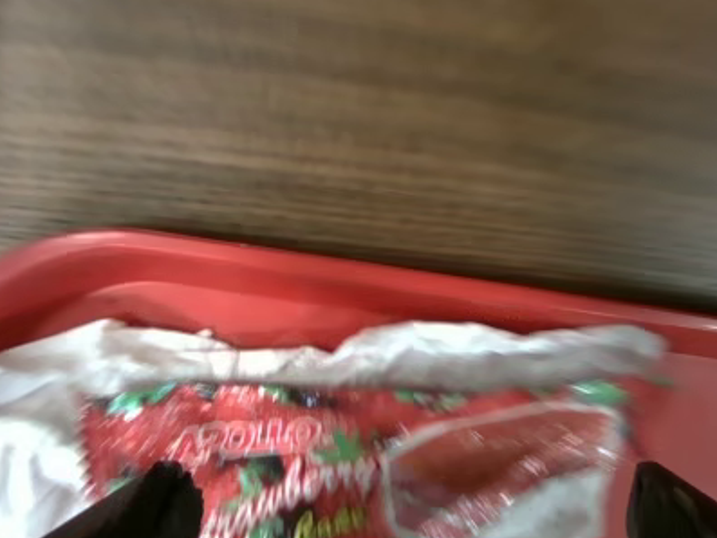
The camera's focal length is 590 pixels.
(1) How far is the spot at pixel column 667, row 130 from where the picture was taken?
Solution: Depth: 13.9 cm.
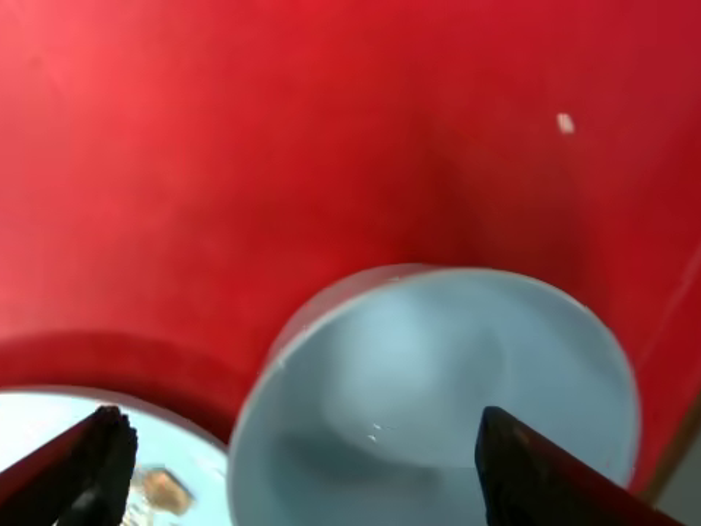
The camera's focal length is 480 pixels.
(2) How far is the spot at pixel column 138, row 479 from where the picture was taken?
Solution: Depth: 16.4 cm.
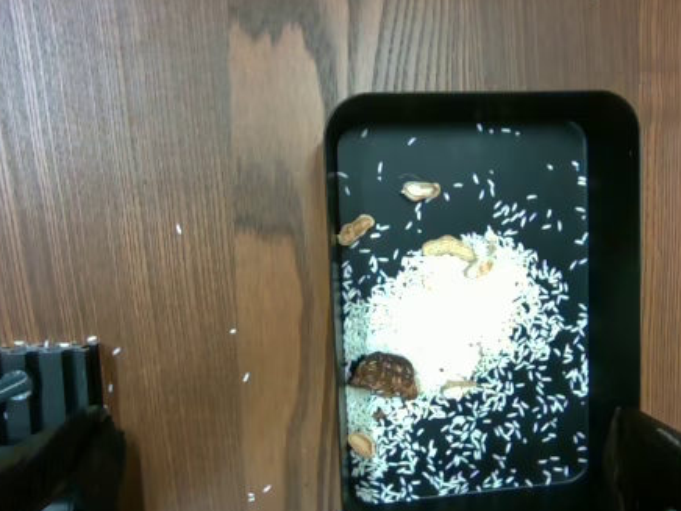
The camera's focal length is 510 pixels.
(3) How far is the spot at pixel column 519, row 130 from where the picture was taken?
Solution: Depth: 32.5 cm.
